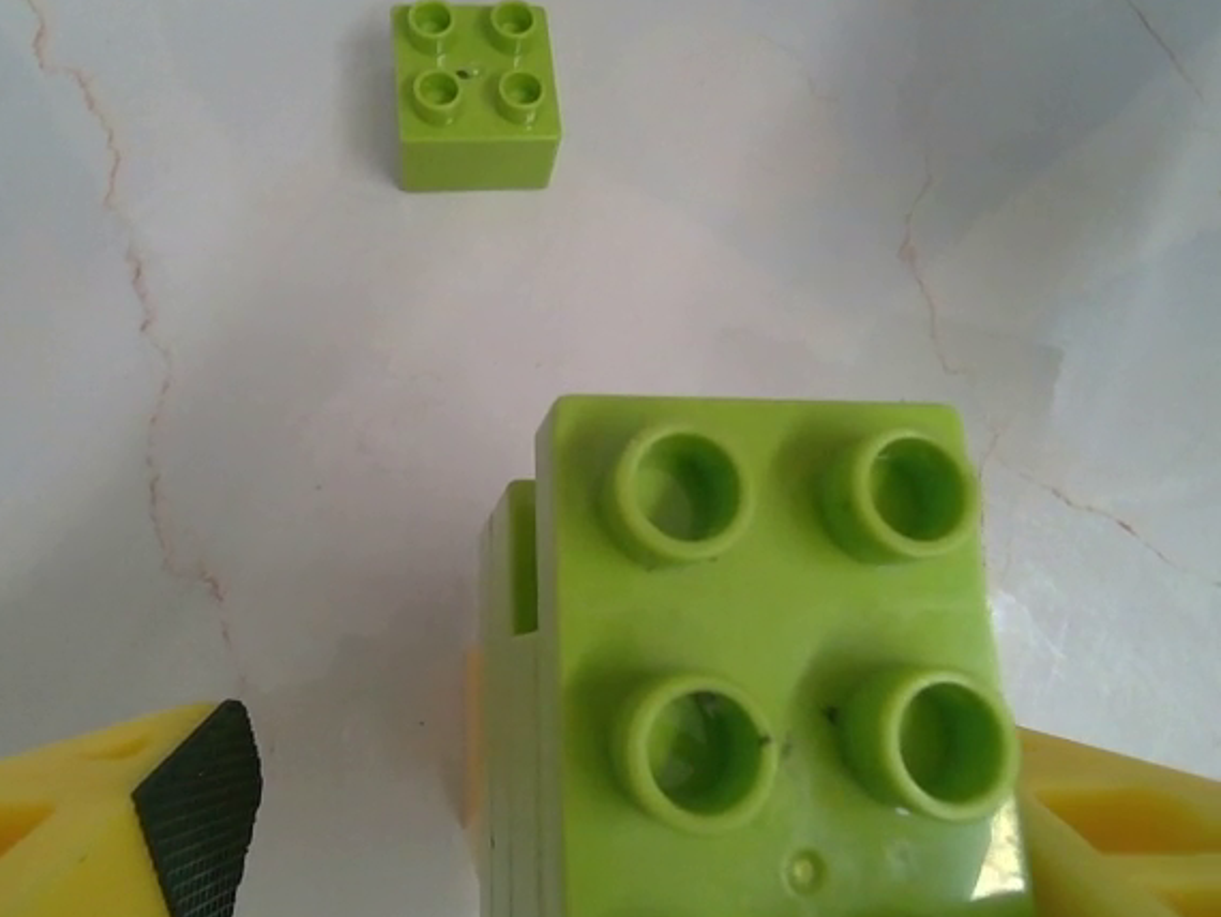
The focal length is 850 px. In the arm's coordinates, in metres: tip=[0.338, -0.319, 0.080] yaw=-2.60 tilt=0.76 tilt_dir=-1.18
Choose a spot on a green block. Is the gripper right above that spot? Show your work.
Green block: at (761, 667)
Going straight down, the gripper lands at: (550, 742)
Gap right in the picture ~ 0.009 m
Gap up in the picture ~ 0.007 m
Picture right, in the arm's axes = (cos(yaw), sin(yaw)) = (cos(-2.60), sin(-2.60)) = (-0.857, -0.516)
Picture up, in the arm's axes = (-sin(yaw), cos(yaw)) = (0.516, -0.857)
Move = gap right * picture right + gap up * picture up = 0.009 * (-0.857, -0.516) + 0.007 * (0.516, -0.857) = (-0.004, -0.011) m
Target = tip + move = (0.338, -0.319) + (-0.004, -0.011) = (0.334, -0.330) m
Length of the move = sqrt((-0.004)**2 + (-0.011)**2) = 0.012 m
Lined up (within 0.02 m)? 0.012 < 0.02, so yes
